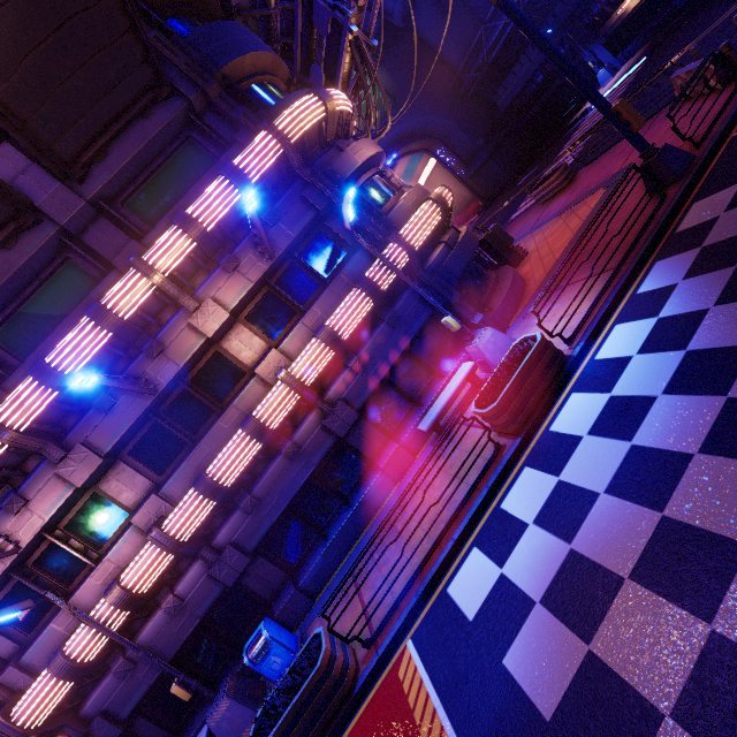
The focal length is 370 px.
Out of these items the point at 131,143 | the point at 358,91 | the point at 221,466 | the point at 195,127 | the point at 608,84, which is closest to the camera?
the point at 221,466

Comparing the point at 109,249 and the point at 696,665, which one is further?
the point at 109,249

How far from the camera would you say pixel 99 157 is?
32.8 ft

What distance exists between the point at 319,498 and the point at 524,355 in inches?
292

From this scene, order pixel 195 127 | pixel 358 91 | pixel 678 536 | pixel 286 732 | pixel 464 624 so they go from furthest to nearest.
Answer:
pixel 358 91
pixel 195 127
pixel 286 732
pixel 464 624
pixel 678 536

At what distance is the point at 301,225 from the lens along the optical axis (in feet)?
36.4

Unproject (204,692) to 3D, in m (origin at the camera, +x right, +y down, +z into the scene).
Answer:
(-4.00, 7.91, 8.99)

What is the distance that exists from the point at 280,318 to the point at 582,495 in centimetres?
913

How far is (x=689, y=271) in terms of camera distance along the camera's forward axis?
7.09 metres

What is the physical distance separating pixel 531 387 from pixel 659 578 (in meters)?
4.18

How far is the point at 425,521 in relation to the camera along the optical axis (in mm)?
8578

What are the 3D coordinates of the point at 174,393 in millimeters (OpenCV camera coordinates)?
(-5603, 715, 10641)

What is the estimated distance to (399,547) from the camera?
8773mm

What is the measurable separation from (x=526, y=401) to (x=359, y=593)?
6.00m

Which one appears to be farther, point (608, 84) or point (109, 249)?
point (608, 84)

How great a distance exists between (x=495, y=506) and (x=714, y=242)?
6.56m

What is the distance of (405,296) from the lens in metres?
11.6

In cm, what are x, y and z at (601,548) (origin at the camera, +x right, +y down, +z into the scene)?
(311, 241, 492)

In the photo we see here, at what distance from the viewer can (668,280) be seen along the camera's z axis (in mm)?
7414

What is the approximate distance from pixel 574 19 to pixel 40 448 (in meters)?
40.4

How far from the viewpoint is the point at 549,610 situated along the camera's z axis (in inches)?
195

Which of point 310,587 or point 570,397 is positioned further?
point 310,587

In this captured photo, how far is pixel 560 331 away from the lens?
924cm
